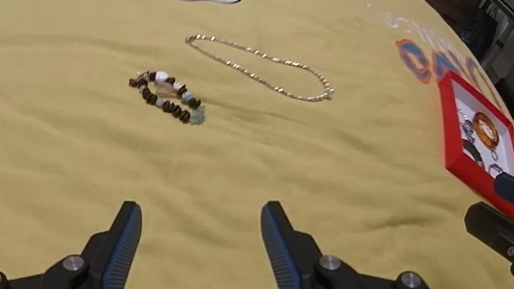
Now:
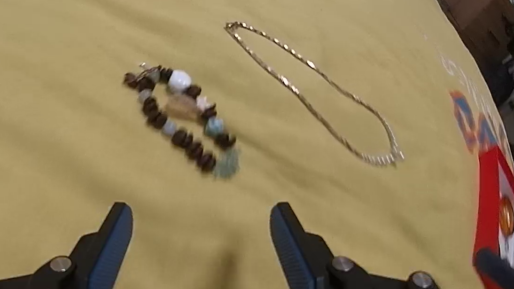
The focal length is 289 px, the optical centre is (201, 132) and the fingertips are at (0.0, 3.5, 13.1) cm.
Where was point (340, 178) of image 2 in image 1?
[280, 112]
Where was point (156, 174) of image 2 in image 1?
[156, 126]
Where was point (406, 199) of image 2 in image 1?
[345, 120]
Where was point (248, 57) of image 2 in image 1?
[203, 55]
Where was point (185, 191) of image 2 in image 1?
[174, 132]
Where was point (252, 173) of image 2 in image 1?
[215, 118]
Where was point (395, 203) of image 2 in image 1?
[334, 123]
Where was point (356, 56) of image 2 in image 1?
[289, 35]
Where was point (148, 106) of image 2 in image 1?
[145, 93]
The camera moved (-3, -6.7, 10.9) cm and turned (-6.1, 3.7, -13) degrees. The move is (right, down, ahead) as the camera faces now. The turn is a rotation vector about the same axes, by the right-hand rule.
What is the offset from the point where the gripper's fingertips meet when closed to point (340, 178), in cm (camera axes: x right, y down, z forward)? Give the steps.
Match in image 1: (280, 112)
Lens distortion: large, but it mostly cancels out here
Without the rotation = (280, 112) rotated by (6.1, -3.7, 13) degrees = (267, 98)
Disparity in y = 98 - 178 = -80 px
Pixels from centre = 98 - 132 = -34 px
Depth = (focal length * move down - pixels from centre * move ahead) / disparity = (289 * (-6.7) - (-34) * 10.9) / (-80) = (-1936.3 - (-370.6)) / (-80) = -1565.7 / (-80) = 19.6 cm
Right of the camera: about 10.4 cm
Down from the camera: about 3.5 cm
Offset = (right, down, depth) - fingertips = (10.4, 3.5, 19.6) - (0.0, 3.5, 13.1) = (10.4, 0.0, 6.5) cm
Would the fingertips close on that exact spot? no
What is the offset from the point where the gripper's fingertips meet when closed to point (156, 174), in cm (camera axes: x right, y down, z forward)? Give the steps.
Match in image 1: (156, 126)
Lens distortion: small
Without the rotation = (156, 126) rotated by (6.1, -3.7, 13) degrees = (142, 83)
Disparity in y = 83 - 174 = -91 px
Pixels from centre = 83 - 132 = -49 px
Depth = (focal length * move down - pixels from centre * move ahead) / disparity = (289 * (-6.7) - (-49) * 10.9) / (-91) = (-1936.3 - (-534.1)) / (-91) = -1402.2 / (-91) = 15.4 cm
Right of the camera = (x - centre x) * depth / focal length = (156 - 201) * 15.4 / 289 = -2.4 cm
Down from the camera = (y - centre y) * depth / focal length = (174 - 132) * 15.4 / 289 = 2.2 cm
Offset = (right, down, depth) - fingertips = (-2.4, 2.2, 15.4) - (0.0, 3.5, 13.1) = (-2.4, -1.3, 2.3) cm
Would the fingertips close on that exact spot? no
